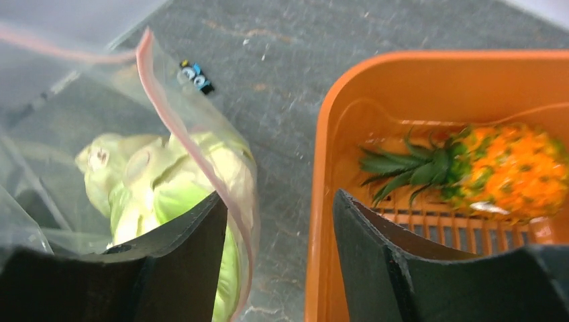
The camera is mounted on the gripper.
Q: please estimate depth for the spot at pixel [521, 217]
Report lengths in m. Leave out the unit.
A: 0.269
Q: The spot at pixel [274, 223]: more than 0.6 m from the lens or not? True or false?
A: False.
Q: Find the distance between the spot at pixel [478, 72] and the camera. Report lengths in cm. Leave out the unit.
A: 24.8
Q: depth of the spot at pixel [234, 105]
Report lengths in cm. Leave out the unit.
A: 44.2
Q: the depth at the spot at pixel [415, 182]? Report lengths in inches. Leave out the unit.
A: 11.6
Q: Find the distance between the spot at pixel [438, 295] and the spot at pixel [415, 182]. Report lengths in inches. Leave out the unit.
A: 10.4
